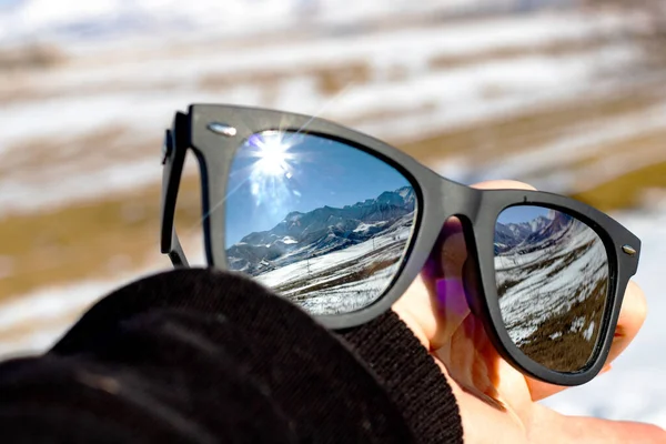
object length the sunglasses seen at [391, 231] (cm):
13.7
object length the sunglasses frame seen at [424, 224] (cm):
13.7
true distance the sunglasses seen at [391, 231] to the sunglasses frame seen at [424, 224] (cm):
1.0
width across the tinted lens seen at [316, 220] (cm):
4.6
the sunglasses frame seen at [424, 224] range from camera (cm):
30.2
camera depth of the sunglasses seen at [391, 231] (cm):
30.4
